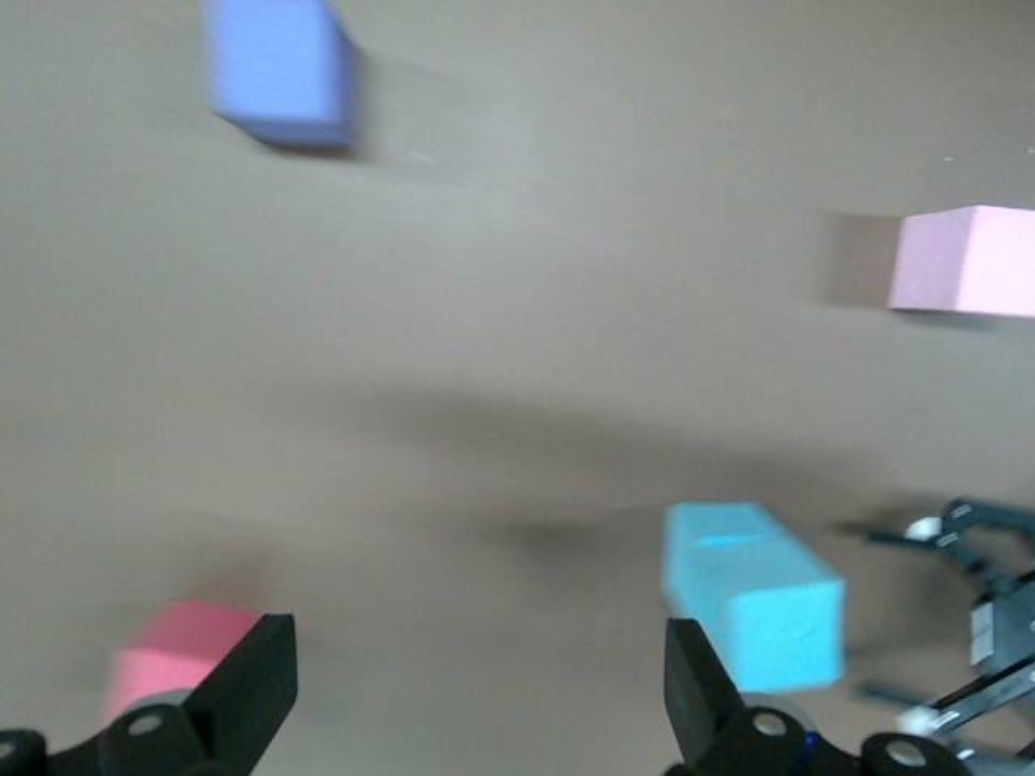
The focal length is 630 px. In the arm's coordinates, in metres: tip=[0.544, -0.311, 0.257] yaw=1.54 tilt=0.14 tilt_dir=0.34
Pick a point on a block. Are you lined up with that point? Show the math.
Block: at (738, 574)
Going straight down, the gripper lands at: (487, 405)
Gap right in the image ≈ 0.132 m
Gap up in the image ≈ -0.073 m
Image right, in the arm's axes = (cos(yaw), sin(yaw)) = (cos(1.54), sin(1.54)) = (0.031, 1.000)
Image up, in the arm's axes = (-sin(yaw), cos(yaw)) = (-1.000, 0.031)
Move = gap right × image right + gap up × image up = 0.132 × (0.031, 1.000) + (-0.073) × (-1.000, 0.031) = (0.077, 0.130) m
Goal = tip + move = (0.544, -0.311) + (0.077, 0.130) = (0.621, -0.181) m
Distance to move = √(0.077² + 0.130²) = 0.151 m
Lined up (within 0.02 m)? 0.151 ≥ 0.02, so no
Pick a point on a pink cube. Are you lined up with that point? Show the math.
Pink cube: at (185, 642)
Going straight down, the gripper lands at: (487, 405)
Gap right in the image ≈ -0.193 m
Gap up in the image ≈ -0.135 m
Image right, in the arm's axes = (cos(yaw), sin(yaw)) = (cos(1.54), sin(1.54)) = (0.031, 1.000)
Image up, in the arm's axes = (-sin(yaw), cos(yaw)) = (-1.000, 0.031)
Move = gap right × image right + gap up × image up = -0.193 × (0.031, 1.000) + (-0.135) × (-1.000, 0.031) = (0.129, -0.197) m
Goal = tip + move = (0.544, -0.311) + (0.129, -0.197) = (0.673, -0.508) m
Distance to move = √(0.129² + (-0.197)²) = 0.235 m
Lined up (within 0.02 m)? 0.235 ≥ 0.02, so no
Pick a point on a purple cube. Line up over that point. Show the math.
Purple cube: at (282, 55)
Going straight down, the gripper lands at: (487, 405)
Gap right in the image ≈ -0.097 m
Gap up in the image ≈ 0.197 m
Image right, in the arm's axes = (cos(yaw), sin(yaw)) = (cos(1.54), sin(1.54)) = (0.031, 1.000)
Image up, in the arm's axes = (-sin(yaw), cos(yaw)) = (-1.000, 0.031)
Move = gap right × image right + gap up × image up = -0.097 × (0.031, 1.000) + 0.197 × (-1.000, 0.031) = (-0.200, -0.091) m
Goal = tip + move = (0.544, -0.311) + (-0.200, -0.091) = (0.344, -0.402) m
Distance to move = √((-0.200)² + (-0.091)²) = 0.220 m
Lined up before moving (within 0.02 m)? 0.220 ≥ 0.02, so no
